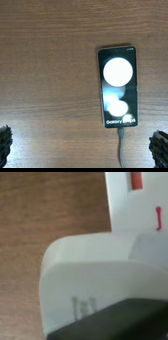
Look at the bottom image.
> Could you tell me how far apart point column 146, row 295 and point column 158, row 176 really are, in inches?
1.9 inches.
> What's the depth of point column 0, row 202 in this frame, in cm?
18.9 centimetres.
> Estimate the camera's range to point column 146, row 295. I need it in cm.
7.6 centimetres.
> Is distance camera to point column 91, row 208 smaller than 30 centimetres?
Yes.
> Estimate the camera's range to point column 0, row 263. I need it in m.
0.197 metres.
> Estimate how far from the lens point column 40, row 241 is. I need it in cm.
17.5 centimetres.
